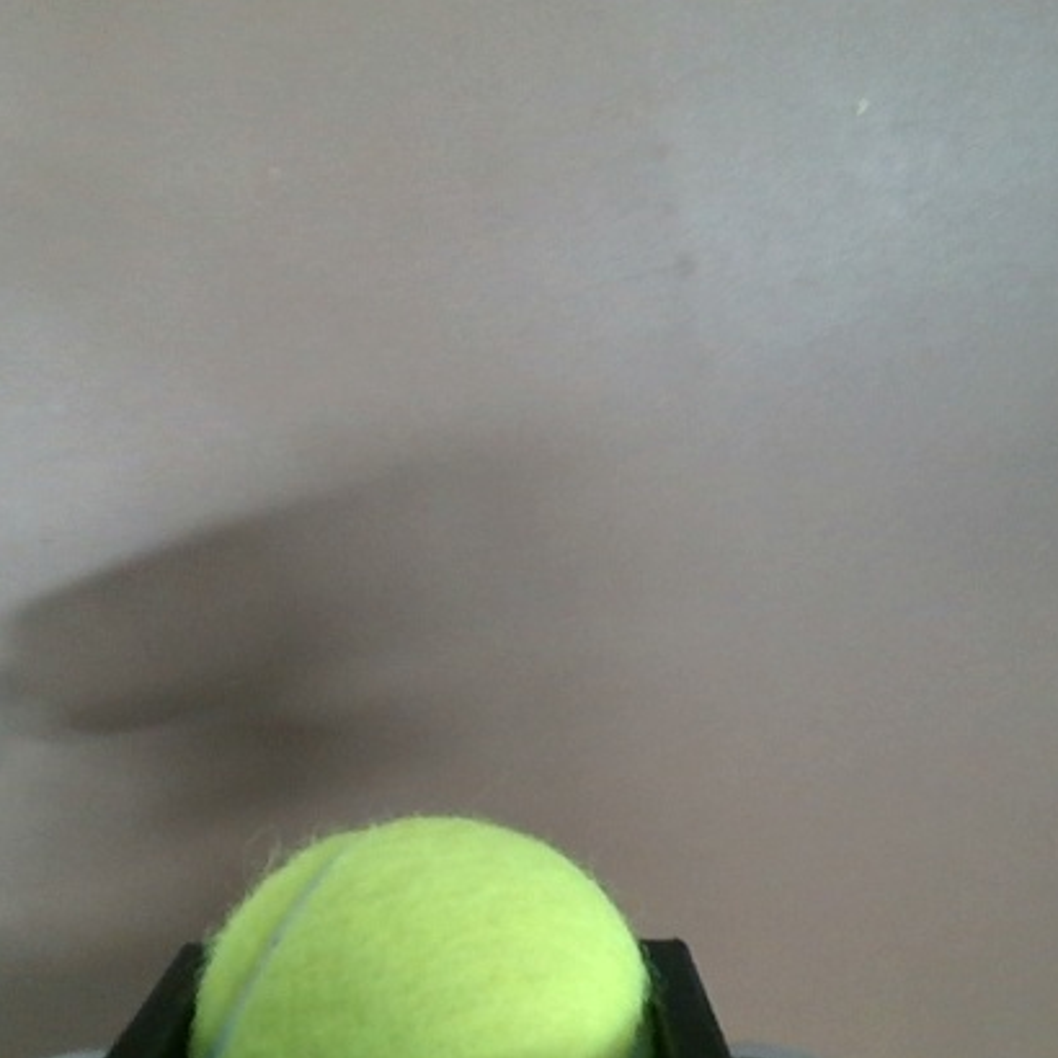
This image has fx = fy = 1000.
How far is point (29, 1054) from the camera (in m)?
0.536
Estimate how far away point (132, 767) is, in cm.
48.7
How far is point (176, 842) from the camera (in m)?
0.496
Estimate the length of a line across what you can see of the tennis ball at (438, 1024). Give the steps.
Real size ≈ 5.6 cm
Edges: (194, 1024), (646, 1024)
Apparent size = 646 − 194 = 452 px
